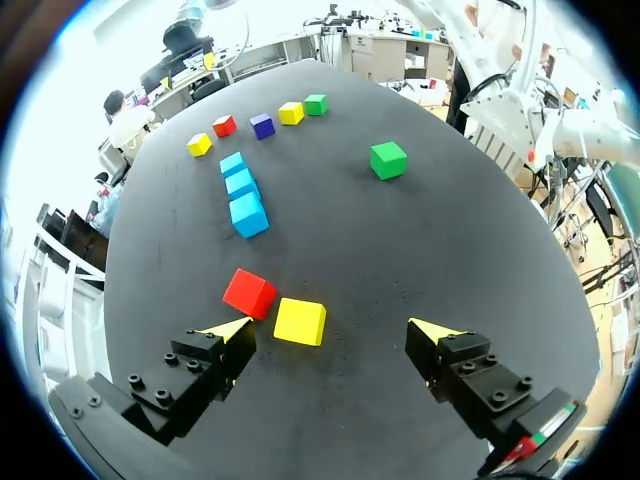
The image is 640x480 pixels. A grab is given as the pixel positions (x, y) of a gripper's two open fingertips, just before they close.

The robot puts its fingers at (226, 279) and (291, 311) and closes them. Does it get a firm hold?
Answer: No

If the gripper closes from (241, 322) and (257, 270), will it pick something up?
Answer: Yes

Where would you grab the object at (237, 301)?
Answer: [[238, 328], [272, 266]]

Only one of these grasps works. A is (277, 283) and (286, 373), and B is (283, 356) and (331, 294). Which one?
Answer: B

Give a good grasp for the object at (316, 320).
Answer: [[273, 318], [337, 329]]

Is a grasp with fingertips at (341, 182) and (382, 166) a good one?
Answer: No

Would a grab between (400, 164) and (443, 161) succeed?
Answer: No

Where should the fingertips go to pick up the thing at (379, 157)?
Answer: [[364, 165], [410, 167]]

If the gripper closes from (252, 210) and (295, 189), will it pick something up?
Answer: No

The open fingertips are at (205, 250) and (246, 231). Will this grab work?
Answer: No

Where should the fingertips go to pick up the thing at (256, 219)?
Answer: [[231, 230], [274, 208]]

